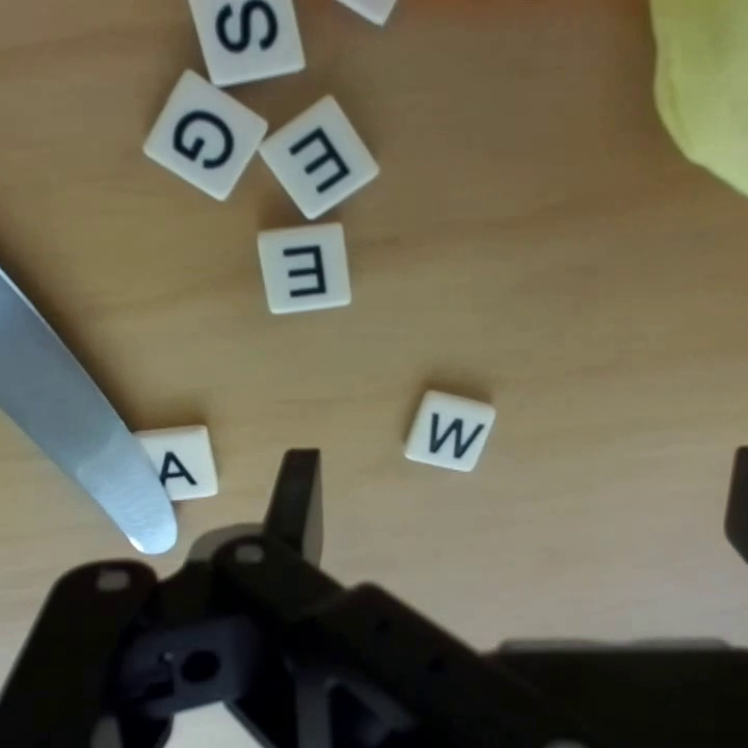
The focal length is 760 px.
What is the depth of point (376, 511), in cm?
20.3
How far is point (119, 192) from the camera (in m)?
0.157
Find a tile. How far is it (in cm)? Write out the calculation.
Pixel: (209, 131)
Edges: (163, 109), (247, 162)
Size in the image = sqrt((247 - 163)^2 + (162 - 109)^2) = 99 px
Physical size: about 1.9 cm
Depth = focal length * physical size / size in the image = 760 * 1.9 / 99 = 14.6 cm
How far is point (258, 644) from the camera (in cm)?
11.4
